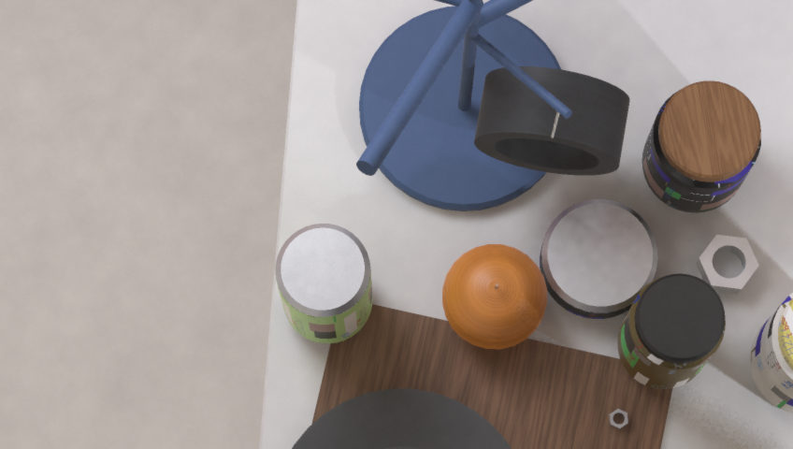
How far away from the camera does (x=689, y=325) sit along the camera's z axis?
164.6 centimetres

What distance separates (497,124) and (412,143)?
5.53 inches

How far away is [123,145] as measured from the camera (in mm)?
2472

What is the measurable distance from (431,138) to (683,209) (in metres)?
0.194

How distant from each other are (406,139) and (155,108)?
0.739 m

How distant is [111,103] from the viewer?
2.481m

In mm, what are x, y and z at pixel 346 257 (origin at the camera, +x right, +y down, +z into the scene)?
(-35, 23, 1657)

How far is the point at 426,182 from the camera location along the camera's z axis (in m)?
1.782

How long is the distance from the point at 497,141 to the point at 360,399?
0.213 meters

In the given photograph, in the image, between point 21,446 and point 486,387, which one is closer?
point 486,387

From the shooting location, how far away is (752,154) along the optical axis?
1692 mm

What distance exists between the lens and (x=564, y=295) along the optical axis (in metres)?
1.744

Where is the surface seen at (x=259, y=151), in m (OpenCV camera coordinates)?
(-0.141, -0.076, 2.470)

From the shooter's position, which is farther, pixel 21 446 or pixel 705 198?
pixel 21 446

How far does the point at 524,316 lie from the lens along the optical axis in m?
1.711

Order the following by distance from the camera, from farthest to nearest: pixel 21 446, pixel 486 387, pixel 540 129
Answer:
1. pixel 21 446
2. pixel 486 387
3. pixel 540 129

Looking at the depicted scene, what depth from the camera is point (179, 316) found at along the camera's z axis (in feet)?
7.986
